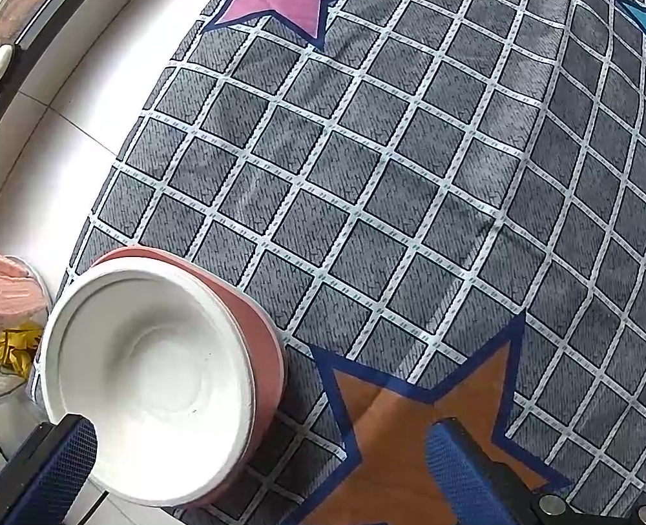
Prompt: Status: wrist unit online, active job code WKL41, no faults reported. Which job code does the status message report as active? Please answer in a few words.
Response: WKL41

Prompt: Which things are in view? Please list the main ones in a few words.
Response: Tablecloth, white bowl, pink bowl, gripper fingers, tiled floor

Prompt: How far is the star-patterned checked tablecloth @ <449, 134> away from the white bowl @ <152, 386> in cm? Round it.
Response: 24

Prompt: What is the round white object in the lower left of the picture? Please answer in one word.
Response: Bowl

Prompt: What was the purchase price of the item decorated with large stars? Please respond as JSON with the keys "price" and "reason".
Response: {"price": null, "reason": "The purchase price cannot be determined from the photo."}

Prompt: Say the depth of the white bowl @ <152, 386>. Measure in cm. Round it.
Response: 21

Prompt: Measured from the camera, is the pink bowl @ <265, 354> farther than the star-patterned checked tablecloth @ <449, 134>? (Y/N)
Response: N

